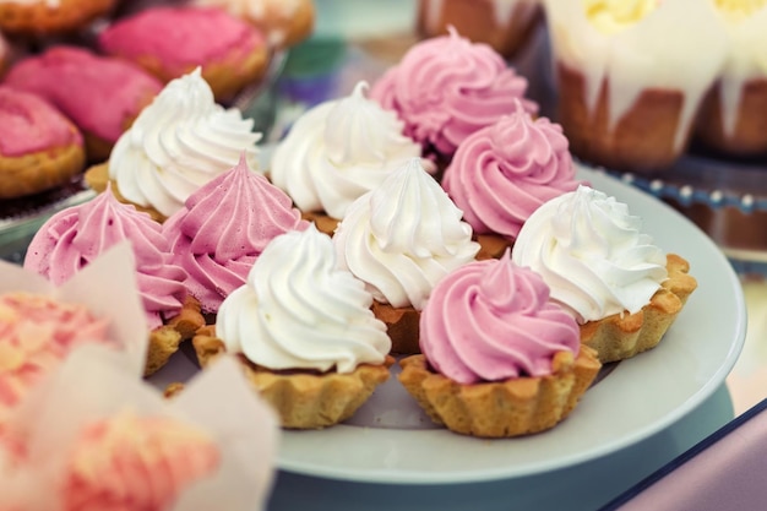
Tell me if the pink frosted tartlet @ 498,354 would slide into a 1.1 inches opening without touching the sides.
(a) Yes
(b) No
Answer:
b
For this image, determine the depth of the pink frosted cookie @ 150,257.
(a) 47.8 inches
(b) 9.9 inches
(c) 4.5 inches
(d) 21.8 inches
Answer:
d
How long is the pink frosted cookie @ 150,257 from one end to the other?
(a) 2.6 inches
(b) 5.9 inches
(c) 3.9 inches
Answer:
a
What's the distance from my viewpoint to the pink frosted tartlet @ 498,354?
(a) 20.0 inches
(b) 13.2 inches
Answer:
a
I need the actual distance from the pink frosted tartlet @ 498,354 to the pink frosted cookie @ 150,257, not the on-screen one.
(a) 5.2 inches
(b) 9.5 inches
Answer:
a
